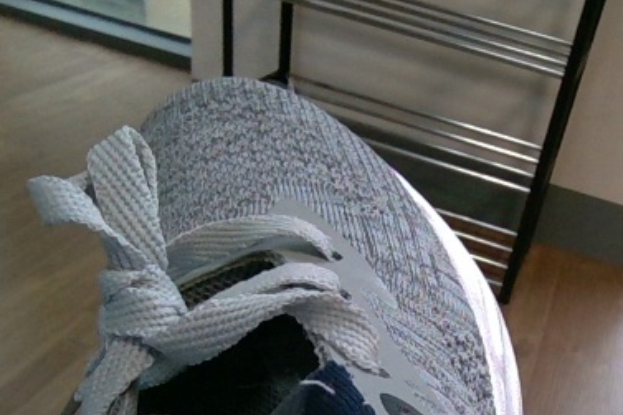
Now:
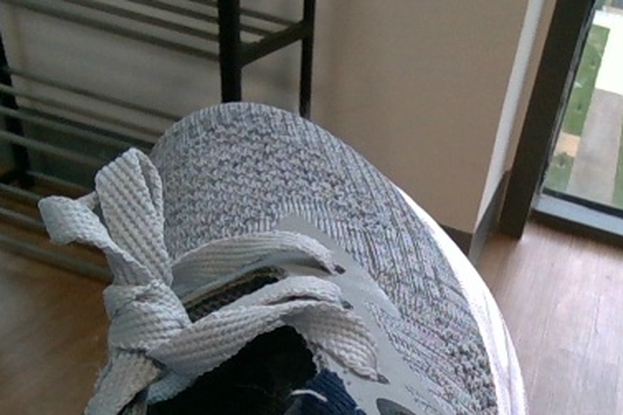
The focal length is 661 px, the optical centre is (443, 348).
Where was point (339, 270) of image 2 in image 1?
[336, 256]
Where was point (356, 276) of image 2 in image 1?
[353, 264]
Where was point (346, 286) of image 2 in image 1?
[343, 274]
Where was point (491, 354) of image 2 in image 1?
[487, 344]
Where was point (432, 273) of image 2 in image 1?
[428, 261]
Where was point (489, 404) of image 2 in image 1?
[485, 395]
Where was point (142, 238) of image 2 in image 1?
[137, 221]
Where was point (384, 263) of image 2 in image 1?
[381, 250]
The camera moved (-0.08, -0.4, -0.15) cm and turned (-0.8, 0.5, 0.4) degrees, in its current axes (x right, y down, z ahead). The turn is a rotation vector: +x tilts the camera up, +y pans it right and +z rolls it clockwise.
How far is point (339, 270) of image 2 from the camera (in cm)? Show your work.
Same point in image 1: (336, 256)
Lens distortion: small
Without the rotation = (336, 256) rotated by (0.8, -0.5, -0.4) degrees = (329, 247)
Shift in y = 247 - 270 = -23 px
Pixels from centre = 247 - 348 = -101 px
Depth = (focal length * move down - pixels from centre * move ahead) / shift = (661 * (-0.4) - (-101) * (-0.15)) / (-23) = (-264.4 - 15.15) / (-23) = -279.55 / (-23) = 12.2 cm
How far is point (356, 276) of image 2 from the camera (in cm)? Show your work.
Same point in image 1: (353, 264)
Lens distortion: small
Without the rotation = (353, 264) rotated by (0.8, -0.5, -0.4) degrees = (346, 255)
Shift in y = 255 - 276 = -21 px
Pixels from centre = 255 - 348 = -93 px
Depth = (focal length * move down - pixels from centre * move ahead) / shift = (661 * (-0.4) - (-93) * (-0.15)) / (-21) = (-264.4 - 13.95) / (-21) = -278.35 / (-21) = 13.3 cm
